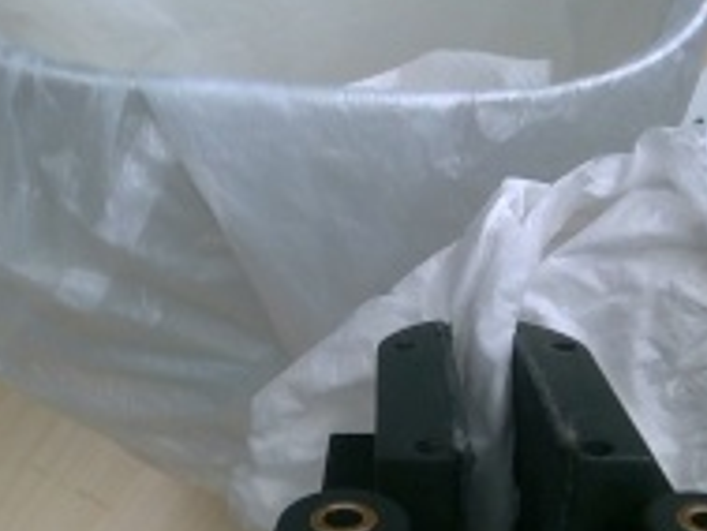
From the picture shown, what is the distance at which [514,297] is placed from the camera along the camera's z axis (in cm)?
11.4

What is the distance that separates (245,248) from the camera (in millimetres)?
176

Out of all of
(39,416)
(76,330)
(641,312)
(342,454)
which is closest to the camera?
(342,454)

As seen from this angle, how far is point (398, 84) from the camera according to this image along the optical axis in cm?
32.7

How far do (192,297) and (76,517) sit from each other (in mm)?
222

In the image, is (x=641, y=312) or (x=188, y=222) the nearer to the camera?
(x=641, y=312)

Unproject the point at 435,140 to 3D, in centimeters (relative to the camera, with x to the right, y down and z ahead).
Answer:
(1.7, -2.5, 16.3)

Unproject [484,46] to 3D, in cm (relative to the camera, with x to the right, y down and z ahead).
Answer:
(5.2, -8.5, 32.5)

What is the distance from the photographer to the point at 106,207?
0.174 meters

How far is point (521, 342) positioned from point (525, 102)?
0.242 ft

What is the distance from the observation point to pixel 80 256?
0.180 m

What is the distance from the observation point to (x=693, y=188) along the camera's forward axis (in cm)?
13.0

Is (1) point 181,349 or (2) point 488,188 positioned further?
(1) point 181,349

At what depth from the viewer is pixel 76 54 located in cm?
27.0

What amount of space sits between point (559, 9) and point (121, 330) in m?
0.199

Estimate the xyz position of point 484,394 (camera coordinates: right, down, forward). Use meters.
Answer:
(0.017, 0.017, 0.104)

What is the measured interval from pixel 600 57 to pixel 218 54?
146 millimetres

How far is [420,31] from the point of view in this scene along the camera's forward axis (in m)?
0.332

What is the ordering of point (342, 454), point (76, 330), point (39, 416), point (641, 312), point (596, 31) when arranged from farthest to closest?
point (39, 416), point (596, 31), point (76, 330), point (641, 312), point (342, 454)

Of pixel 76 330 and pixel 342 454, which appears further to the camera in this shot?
pixel 76 330

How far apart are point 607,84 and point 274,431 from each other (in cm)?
9.6

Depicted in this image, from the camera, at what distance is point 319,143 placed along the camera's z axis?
0.541ft
